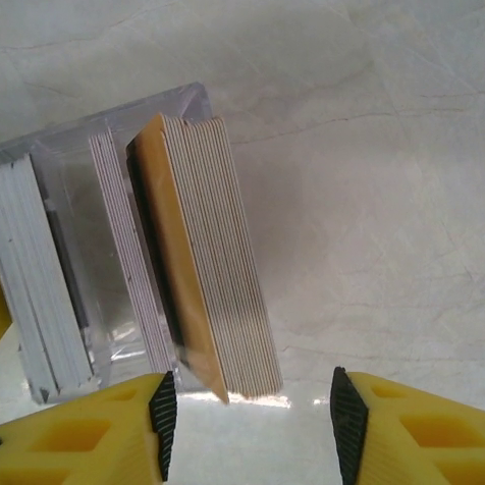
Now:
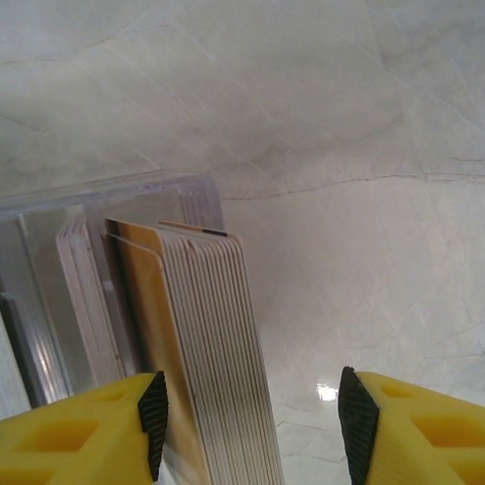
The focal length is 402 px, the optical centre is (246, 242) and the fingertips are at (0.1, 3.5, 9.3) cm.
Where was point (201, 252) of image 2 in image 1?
[193, 127]
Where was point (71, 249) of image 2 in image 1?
[99, 143]
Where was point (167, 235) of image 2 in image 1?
[169, 119]
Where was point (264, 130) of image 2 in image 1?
[255, 83]
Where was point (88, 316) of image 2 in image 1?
[114, 202]
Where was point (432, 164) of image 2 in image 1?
[402, 102]
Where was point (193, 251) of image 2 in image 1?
[187, 128]
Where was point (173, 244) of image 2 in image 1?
[172, 122]
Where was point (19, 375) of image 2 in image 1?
[60, 266]
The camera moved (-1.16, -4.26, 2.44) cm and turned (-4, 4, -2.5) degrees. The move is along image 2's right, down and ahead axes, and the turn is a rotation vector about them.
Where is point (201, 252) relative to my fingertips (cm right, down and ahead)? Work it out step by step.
In image 1: (193, 127)
Lens distortion: small
Corrected for the turn = (193, 127) rotated by (4, -4, 2.5) degrees = (168, 92)
Disparity in y = 92 − 252 = -160 px
Pixels from centre = 92 − 242 = -150 px
Depth = (focal length × move down − pixels from centre × move ahead) / disparity = (402 × (-4.26) − (-150) × 2.44) / (-160) = (-1712.52 − (-366)) / (-160) = -1346.52 / (-160) = 8.4 cm
Right of the camera = (x − centre x) × depth / focal length = (201 − 246) × 8.4 / 402 = -0.9 cm
Down from the camera = (y − centre y) × depth / focal length = (252 − 242) × 8.4 / 402 = 0.2 cm
From the fingertips = (right, down, depth) − fingertips = (-0.9, 0.2, 8.4) − (0.1, 3.5, 9.3) = (-1.0, -3.3, -0.9) cm
Would the fingertips close on that exact spot? no
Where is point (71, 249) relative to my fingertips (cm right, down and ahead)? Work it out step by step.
In image 1: (99, 143)
Lens distortion: small
Corrected for the turn = (99, 143) rotated by (4, -4, 2.5) degrees = (68, 102)
Disparity in y = 102 − 249 = -147 px
Pixels from centre = 102 − 242 = -140 px
Depth = (focal length × move down − pixels from centre × move ahead) / disparity = (402 × (-4.26) − (-140) × 2.44) / (-147) = (-1712.52 − (-341.6)) / (-147) = -1370.92 / (-147) = 9.3 cm
Right of the camera = (x − centre x) × depth / focal length = (71 − 246) × 9.3 / 402 = -4.0 cm
Down from the camera = (y − centre y) × depth / focal length = (249 − 242) × 9.3 / 402 = 0.2 cm
From the fingertips = (right, down, depth) − fingertips = (-4.0, 0.2, 9.3) − (0.1, 3.5, 9.3) = (-4.1, -3.3, 0.0) cm
Would the fingertips close on that exact spot? no
